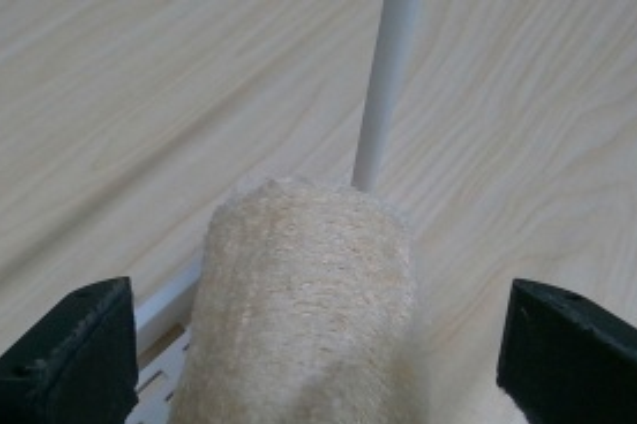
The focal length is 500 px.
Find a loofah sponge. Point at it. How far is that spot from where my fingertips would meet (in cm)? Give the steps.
Where the fingertips would meet: pixel (320, 305), depth ≈ 11.2 cm
Loofah sponge: pixel (296, 422), depth ≈ 10.3 cm
Ahead = object depth - fingertip depth = 10.3 - 11.2 = -0.9 cm
Right of the fingertips ≈ -0.6 cm
Down from the fingertips ≈ 2.4 cm
Total distance = √(ahead² + right² + down²) = √((-0.9)² + (-0.6)² + 2.4²) = 2.6 cm
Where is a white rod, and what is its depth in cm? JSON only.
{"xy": [391, 51], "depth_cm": 12.0}
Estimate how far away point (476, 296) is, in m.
0.19
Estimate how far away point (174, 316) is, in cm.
17.7
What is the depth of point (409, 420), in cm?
11.3
